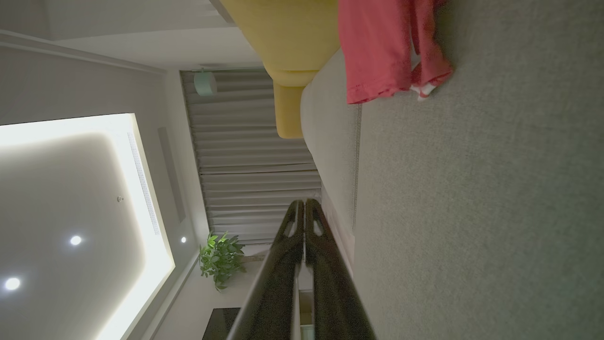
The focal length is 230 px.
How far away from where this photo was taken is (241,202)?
3958mm

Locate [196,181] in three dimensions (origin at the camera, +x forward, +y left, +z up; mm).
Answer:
(3745, 1713, 115)

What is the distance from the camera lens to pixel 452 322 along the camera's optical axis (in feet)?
0.536

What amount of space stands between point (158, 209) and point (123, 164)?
28.00 inches

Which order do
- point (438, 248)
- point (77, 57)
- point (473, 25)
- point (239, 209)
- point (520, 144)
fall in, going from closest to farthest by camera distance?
point (520, 144) → point (473, 25) → point (438, 248) → point (77, 57) → point (239, 209)

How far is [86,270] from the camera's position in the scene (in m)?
2.137

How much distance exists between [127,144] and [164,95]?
998 millimetres

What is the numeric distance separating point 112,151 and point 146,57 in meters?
1.079

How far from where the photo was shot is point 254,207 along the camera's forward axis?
4.005m

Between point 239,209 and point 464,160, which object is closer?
point 464,160

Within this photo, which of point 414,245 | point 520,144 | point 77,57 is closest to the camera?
point 520,144

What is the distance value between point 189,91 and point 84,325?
302.3cm

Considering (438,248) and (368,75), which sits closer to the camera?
(438,248)

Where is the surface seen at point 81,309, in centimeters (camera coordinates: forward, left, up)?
(204.6, 204.7, -111.9)

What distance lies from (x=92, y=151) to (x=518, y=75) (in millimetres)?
3102

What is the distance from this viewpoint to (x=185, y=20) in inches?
58.59

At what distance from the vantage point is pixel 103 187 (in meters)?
2.401

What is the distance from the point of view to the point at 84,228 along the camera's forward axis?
7.072 feet

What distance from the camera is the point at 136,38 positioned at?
1638 millimetres

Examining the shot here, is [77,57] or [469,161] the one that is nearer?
[469,161]

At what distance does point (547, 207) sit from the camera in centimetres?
10.1

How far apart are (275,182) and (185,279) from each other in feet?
6.542

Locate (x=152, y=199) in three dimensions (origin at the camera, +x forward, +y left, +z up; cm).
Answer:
(304.2, 198.7, -13.7)
